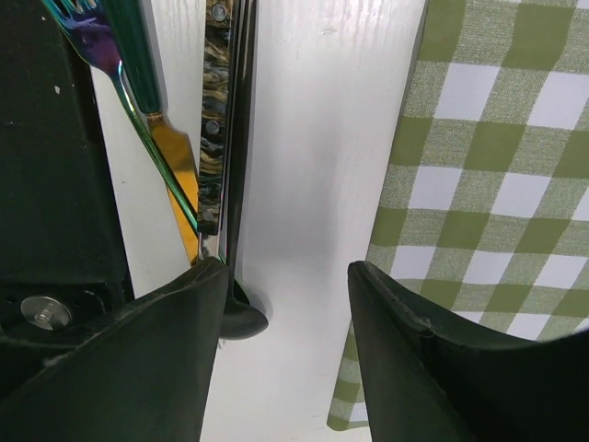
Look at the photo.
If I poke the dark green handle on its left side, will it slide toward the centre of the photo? yes
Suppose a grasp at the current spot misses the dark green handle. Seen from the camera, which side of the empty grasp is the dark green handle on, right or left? left
